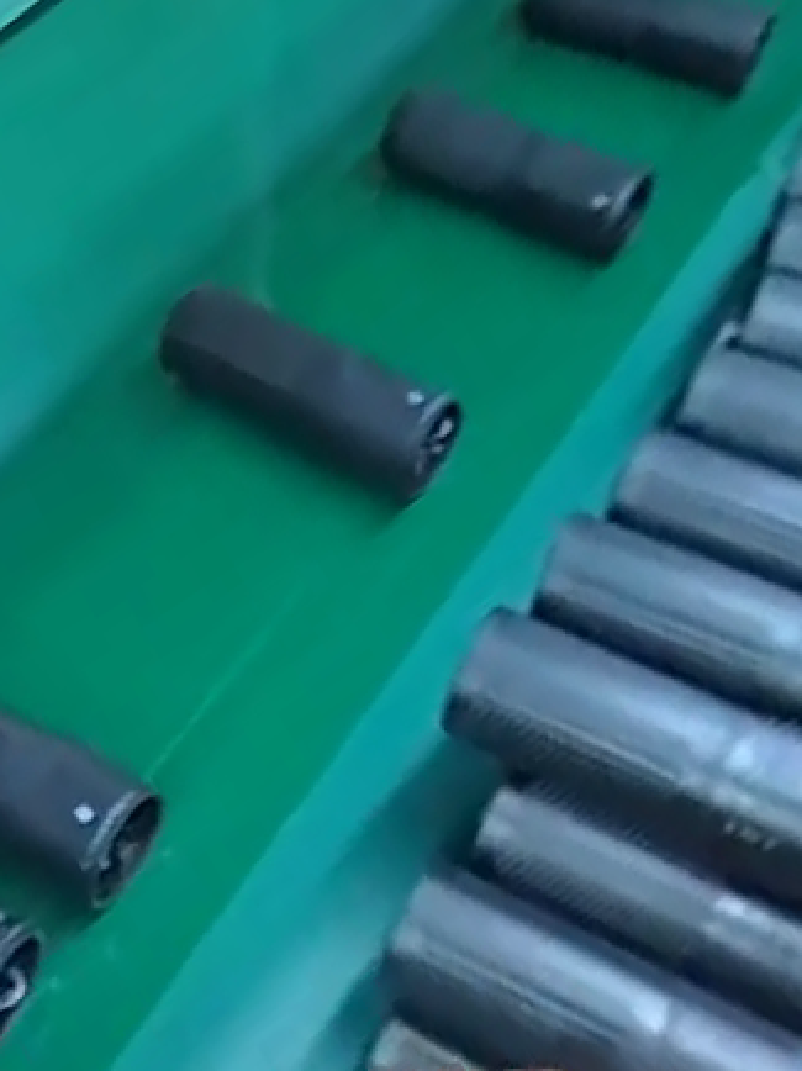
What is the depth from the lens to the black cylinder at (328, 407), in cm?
77.9
